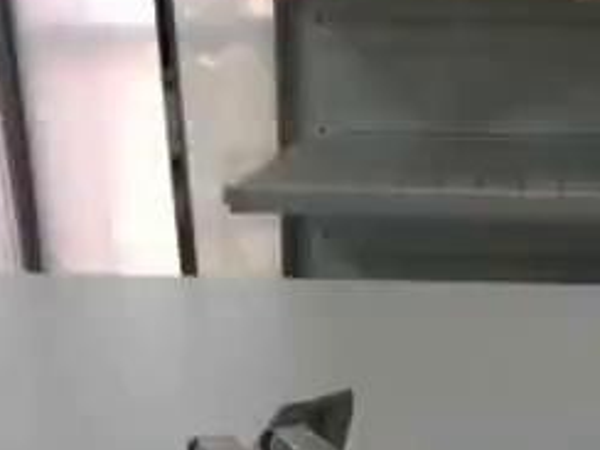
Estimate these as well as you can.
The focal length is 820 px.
(1) Would point (33, 426) be farther from the viewpoint than point (3, 106)? Return a boolean.
Solution: false
(2) camera to point (143, 119) distance pls
Solution: 1.89 m
(3) Which sits closer to the camera, point (335, 379) or point (384, 274), in this frame?
Solution: point (335, 379)
(4) From point (3, 106), how far is point (195, 175)?
Solution: 1.00 m
(5) How far is point (234, 23) from me, looking through this camera?
Solution: 1.27 m
(6) depth of point (195, 175)
Solution: 1.13 m
(7) Give the 3D distance separating point (234, 23) and point (143, 119).
Solution: 0.66 m
(8) What's the spatial distance between point (33, 426) and point (335, 379)?
Solution: 0.15 m
